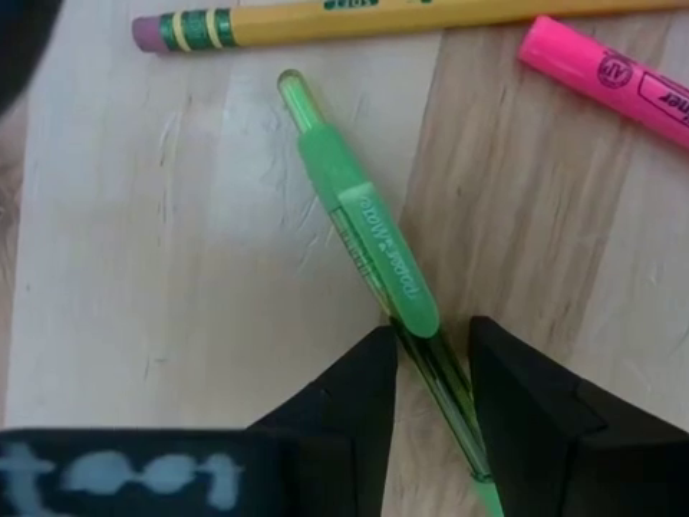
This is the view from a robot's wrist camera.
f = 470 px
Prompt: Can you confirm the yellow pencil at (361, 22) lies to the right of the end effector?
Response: nope

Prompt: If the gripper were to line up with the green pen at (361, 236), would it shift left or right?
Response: left

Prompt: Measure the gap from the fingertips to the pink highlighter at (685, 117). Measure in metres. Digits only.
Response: 0.067

